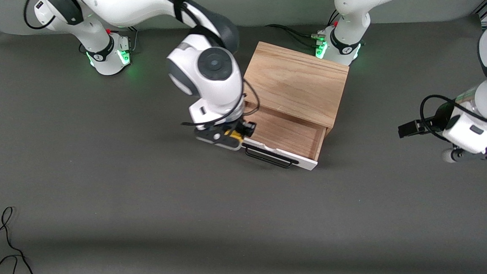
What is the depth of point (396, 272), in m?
0.934
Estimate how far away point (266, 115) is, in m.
1.020
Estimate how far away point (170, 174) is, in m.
1.092
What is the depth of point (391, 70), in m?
1.214
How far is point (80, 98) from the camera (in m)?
1.233
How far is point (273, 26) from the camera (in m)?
1.322
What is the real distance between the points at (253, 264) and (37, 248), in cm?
78.7
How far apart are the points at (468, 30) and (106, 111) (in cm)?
169.5
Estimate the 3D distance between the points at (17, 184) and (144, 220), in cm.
54.6
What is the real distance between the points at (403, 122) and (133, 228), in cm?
114.9
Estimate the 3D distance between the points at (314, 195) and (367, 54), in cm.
70.9
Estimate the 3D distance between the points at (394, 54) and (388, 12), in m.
0.208
